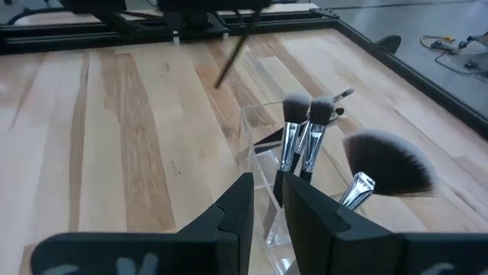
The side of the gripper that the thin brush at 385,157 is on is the right.
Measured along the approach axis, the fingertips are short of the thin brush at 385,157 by 60 mm.
